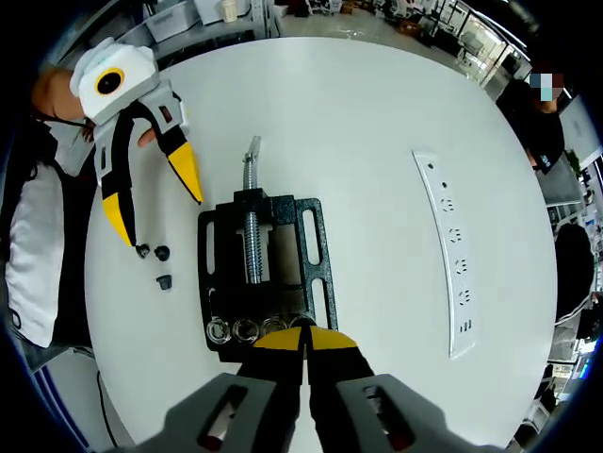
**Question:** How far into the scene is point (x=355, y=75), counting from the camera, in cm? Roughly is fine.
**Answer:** about 29 cm

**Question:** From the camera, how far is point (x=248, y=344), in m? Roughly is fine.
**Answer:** about 0.14 m

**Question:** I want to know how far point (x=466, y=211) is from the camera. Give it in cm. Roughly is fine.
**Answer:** about 22 cm

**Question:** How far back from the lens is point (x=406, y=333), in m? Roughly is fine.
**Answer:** about 0.18 m

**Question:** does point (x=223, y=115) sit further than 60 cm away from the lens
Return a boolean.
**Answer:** false

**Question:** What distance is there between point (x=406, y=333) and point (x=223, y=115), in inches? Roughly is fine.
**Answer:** about 15 in

